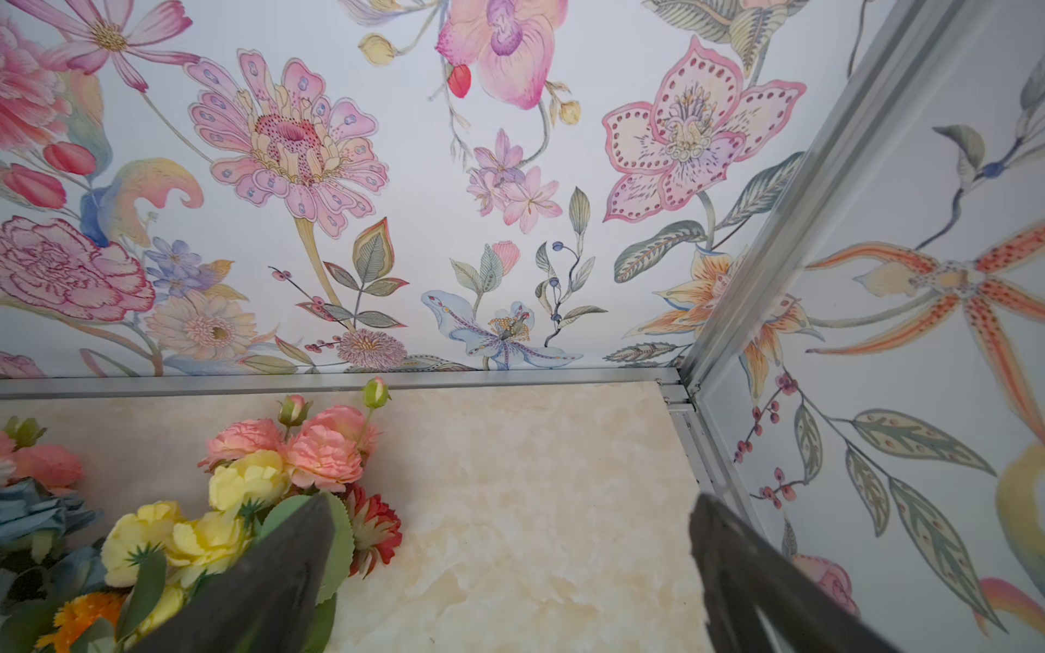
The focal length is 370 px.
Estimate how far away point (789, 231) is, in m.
0.387
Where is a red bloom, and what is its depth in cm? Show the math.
Position in the image: (375, 522)
Edge pixels: (353, 531), (399, 528)
Apparent span = sqrt((399 - 353)**2 + (531 - 528)**2) = 46 px
True span ~ 4.1 cm
Distance from the camera = focal length * true span / apparent span = 370 * 4.1 / 46 = 33.0 cm
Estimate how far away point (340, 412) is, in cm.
38.8
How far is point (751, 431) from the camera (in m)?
0.472
